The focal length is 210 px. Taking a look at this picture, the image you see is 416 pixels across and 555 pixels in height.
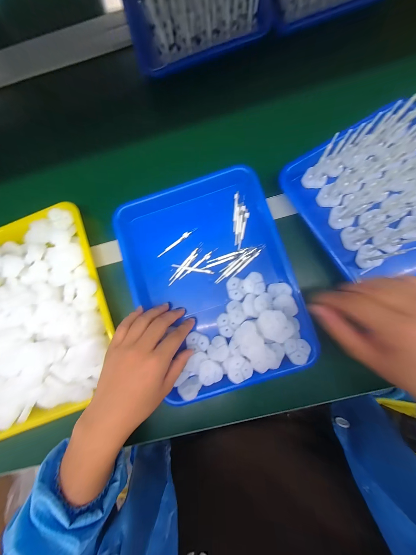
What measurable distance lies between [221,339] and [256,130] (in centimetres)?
74.1

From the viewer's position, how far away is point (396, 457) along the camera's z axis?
25.7 cm

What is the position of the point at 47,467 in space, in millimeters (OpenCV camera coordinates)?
(-183, 218, 235)

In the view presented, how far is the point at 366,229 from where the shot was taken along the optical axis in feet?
1.04

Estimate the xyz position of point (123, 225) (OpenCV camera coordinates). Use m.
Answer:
(-0.141, -0.087, 0.342)

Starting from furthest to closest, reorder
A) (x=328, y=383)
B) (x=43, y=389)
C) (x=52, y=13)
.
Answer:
(x=52, y=13)
(x=328, y=383)
(x=43, y=389)

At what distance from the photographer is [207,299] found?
344 millimetres

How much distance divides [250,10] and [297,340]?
1.841ft

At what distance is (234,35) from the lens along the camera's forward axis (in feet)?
1.26

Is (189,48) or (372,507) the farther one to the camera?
(189,48)

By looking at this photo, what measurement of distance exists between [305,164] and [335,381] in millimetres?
378

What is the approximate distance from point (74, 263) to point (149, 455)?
0.35m

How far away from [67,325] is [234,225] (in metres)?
0.32

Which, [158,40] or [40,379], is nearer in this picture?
[40,379]

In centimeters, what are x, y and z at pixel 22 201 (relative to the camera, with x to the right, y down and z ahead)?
(-73.6, -30.2, 81.9)

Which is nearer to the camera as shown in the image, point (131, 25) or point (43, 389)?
point (43, 389)

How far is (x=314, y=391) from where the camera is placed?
0.38 m

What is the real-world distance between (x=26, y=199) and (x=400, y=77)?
124.6 centimetres

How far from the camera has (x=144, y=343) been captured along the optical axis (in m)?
0.27

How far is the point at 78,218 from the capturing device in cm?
35.7

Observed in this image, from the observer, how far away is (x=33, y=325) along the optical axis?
1.044 ft

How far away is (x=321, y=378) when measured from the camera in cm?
38.2

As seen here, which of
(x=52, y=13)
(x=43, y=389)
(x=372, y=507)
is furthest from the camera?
(x=52, y=13)
